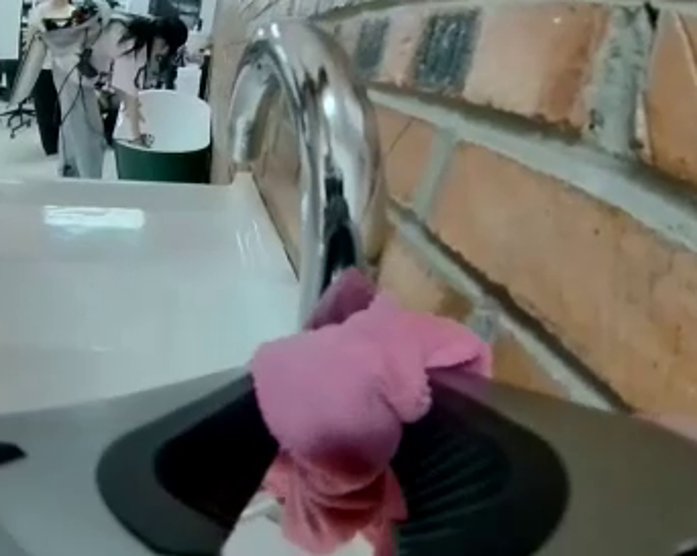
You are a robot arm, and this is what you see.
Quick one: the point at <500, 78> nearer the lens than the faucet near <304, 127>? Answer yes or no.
No
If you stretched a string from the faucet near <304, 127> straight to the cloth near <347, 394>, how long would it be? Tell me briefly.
It's about 7.7 cm.
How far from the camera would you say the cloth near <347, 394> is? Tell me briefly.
Close to 9.1 cm.
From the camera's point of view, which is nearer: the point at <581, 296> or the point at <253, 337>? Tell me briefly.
I'd say the point at <581, 296>.
